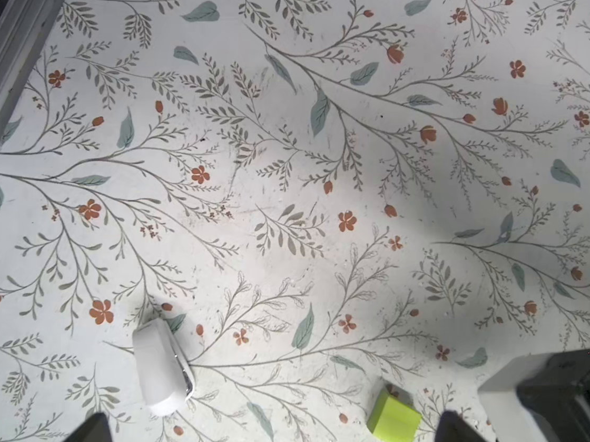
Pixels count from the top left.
Which way along the left-right axis of the frame is the hand from the green block at [393, 422]? Answer: Left.
Would the fingertips go beyond being level with the green block at [393, 422] if the gripper moved 200 millimeters the way it points? Answer: Yes.
